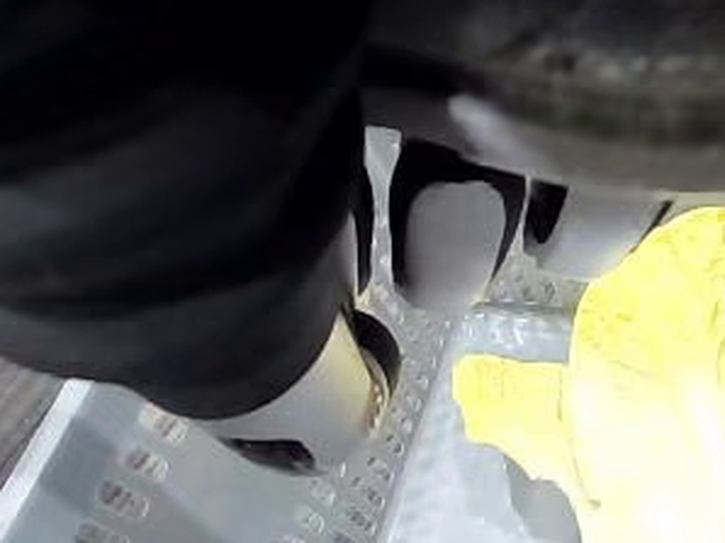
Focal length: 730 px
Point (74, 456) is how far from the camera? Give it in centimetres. It's roughly 19.7 cm from the lens.
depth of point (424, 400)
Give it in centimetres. Approximately 34.6 cm.
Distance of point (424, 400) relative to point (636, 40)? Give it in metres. Approximately 0.303 m.
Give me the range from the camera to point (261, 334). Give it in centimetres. It's 7.2 cm away.
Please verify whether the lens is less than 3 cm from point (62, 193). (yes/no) no
